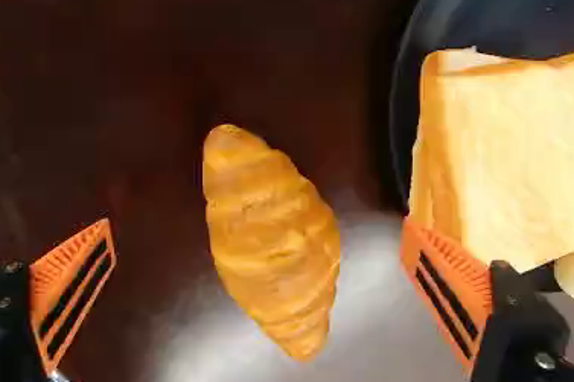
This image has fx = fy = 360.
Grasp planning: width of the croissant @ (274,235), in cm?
Looks like 6.4 centimetres.
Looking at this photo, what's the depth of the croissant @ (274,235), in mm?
It's roughly 174 millimetres from the lens.
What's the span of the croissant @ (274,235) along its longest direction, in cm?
Roughly 12.2 centimetres at its longest.
